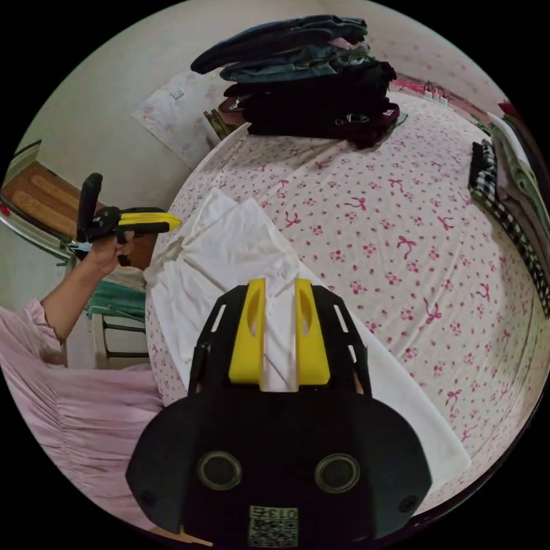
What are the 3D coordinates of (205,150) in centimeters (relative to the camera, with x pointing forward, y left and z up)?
(143.9, 76.5, 137.4)

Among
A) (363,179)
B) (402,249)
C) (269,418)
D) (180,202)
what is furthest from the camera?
(180,202)

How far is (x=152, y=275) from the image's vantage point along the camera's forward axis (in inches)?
15.32

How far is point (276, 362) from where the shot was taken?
20.8 centimetres

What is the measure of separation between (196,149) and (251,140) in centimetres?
153.4

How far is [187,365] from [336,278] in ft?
0.995

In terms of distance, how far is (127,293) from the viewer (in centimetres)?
66.5

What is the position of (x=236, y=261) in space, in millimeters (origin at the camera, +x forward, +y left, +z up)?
(289, 69, 24)

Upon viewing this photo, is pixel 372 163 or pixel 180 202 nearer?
pixel 372 163

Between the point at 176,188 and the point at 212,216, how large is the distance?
178.0 cm

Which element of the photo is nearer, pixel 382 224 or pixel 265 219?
pixel 382 224

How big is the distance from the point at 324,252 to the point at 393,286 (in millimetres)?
109

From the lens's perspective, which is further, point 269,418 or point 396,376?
point 396,376

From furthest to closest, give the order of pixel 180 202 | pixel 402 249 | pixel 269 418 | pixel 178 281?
pixel 180 202 > pixel 178 281 > pixel 402 249 > pixel 269 418

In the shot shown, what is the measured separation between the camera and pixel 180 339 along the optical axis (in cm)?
28.4

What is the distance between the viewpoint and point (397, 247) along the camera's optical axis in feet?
0.643

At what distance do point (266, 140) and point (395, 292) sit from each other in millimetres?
514

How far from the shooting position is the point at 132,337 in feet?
1.910

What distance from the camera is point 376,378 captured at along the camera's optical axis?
0.155m

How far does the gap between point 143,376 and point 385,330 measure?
528 mm

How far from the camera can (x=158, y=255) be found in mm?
406

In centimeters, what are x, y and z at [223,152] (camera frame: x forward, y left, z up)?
(47.4, 18.2, 43.0)

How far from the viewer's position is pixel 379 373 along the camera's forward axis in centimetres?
15.7
